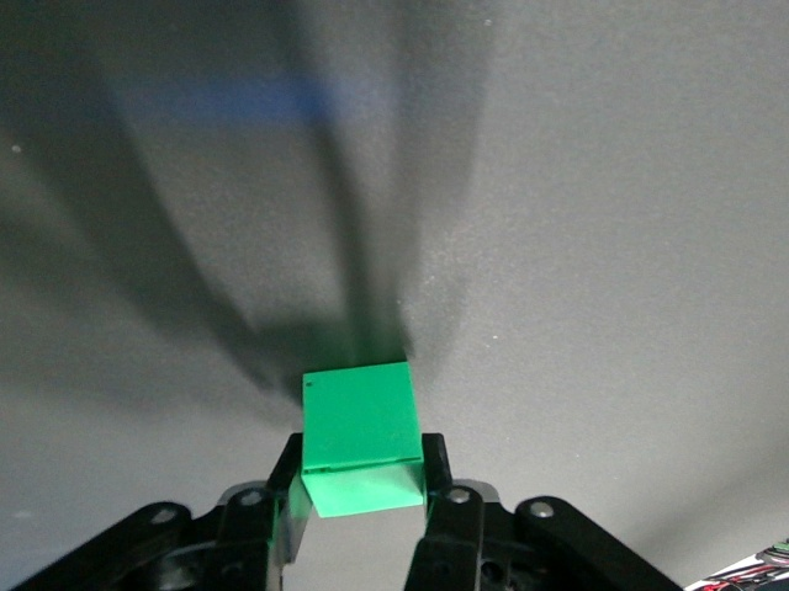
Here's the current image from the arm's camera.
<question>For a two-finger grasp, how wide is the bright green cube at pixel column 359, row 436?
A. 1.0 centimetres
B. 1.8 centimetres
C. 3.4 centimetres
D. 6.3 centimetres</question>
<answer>C.</answer>
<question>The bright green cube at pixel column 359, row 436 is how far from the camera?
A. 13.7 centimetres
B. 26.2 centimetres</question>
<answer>A.</answer>
